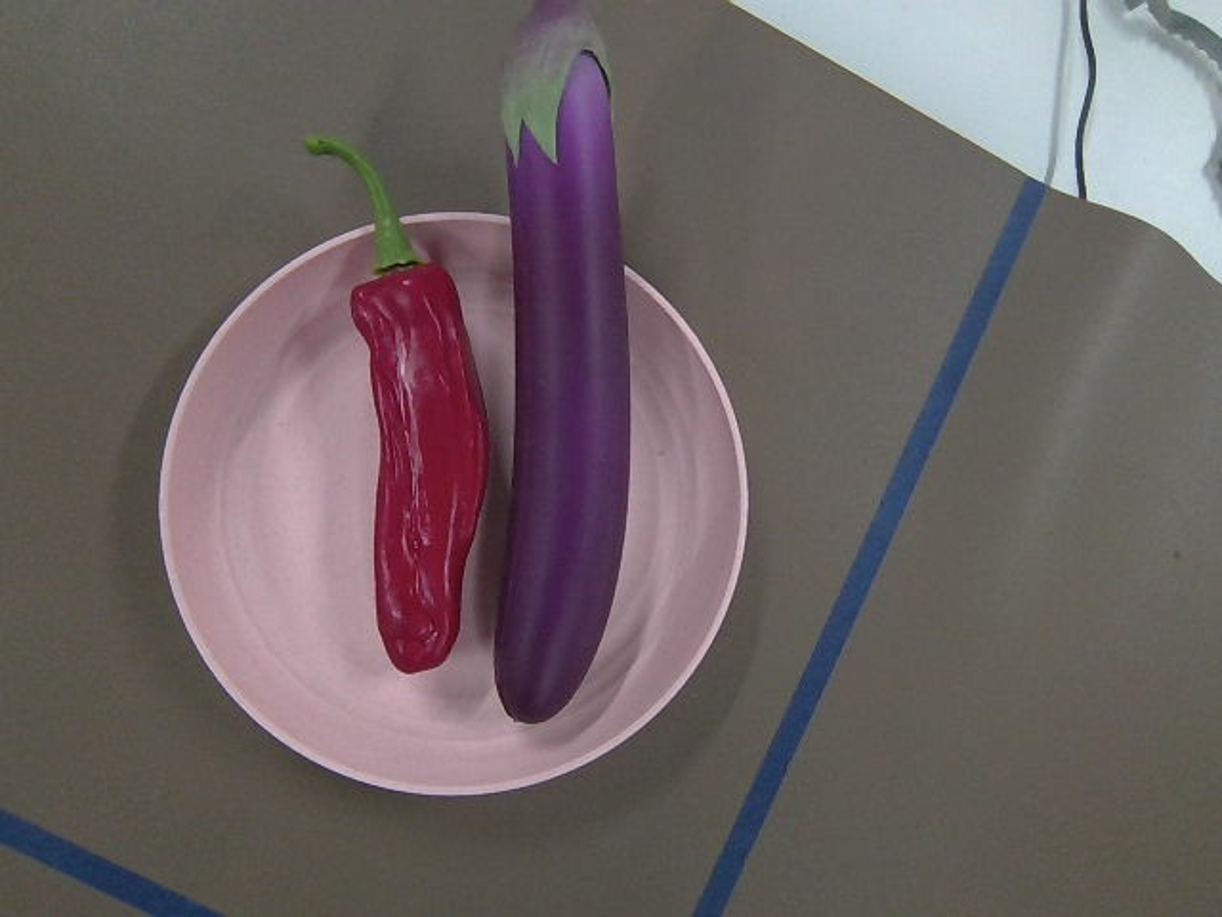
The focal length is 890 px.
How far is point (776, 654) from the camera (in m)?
0.339
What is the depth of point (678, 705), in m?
0.333
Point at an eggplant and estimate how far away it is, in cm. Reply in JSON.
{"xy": [569, 310], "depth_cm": 27.6}
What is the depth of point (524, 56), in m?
0.272
